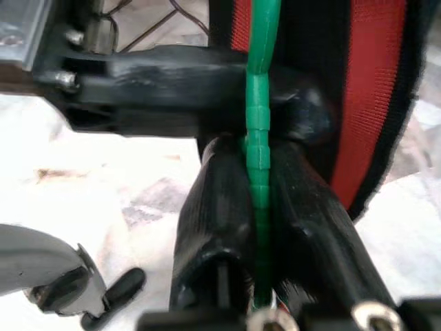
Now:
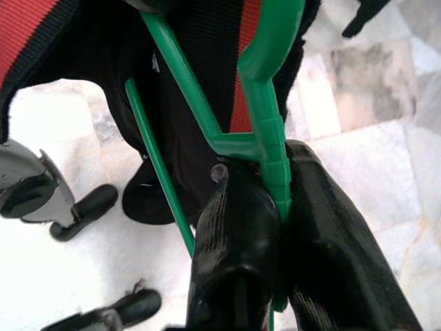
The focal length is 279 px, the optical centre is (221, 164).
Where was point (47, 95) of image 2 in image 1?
[82, 187]
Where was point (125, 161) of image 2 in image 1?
[151, 242]
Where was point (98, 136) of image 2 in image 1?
[126, 221]
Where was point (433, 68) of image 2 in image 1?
[438, 122]
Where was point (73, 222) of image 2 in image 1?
[103, 311]
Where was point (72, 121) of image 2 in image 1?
[103, 208]
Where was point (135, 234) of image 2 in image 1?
hidden
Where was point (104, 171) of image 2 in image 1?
[132, 254]
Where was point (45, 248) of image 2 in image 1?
out of view
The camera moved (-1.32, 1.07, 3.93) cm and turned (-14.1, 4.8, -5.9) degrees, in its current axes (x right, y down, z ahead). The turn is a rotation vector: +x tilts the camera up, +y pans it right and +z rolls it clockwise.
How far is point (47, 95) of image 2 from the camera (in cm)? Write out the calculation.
In image 1: (82, 187)
Lens distortion: small
With the camera's turn undone = (82, 187) rotated by (14.1, -4.8, 5.9) degrees = (51, 101)
Parallax in y = 101 - 95 = 6 px, too small to triangulate
Depth by eye ≈ 81.0 cm
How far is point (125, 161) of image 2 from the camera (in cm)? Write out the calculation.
In image 1: (151, 242)
Lens distortion: small
With the camera's turn undone = (151, 242) rotated by (14.1, -4.8, 5.9) degrees = (124, 164)
Parallax in y = 164 - 161 = 3 px, too small to triangulate
Depth by eye ≈ 77.4 cm
